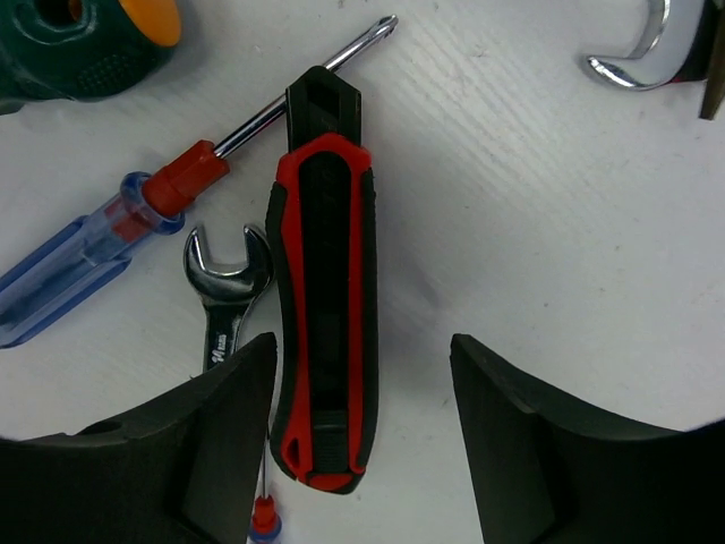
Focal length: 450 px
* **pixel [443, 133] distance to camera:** 133 mm
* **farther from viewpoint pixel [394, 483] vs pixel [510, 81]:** Pixel [394, 483]
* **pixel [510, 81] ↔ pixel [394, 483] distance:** 169 mm
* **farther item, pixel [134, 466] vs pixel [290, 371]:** Pixel [290, 371]
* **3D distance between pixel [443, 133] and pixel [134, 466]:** 114 mm
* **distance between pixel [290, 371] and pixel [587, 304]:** 110 mm
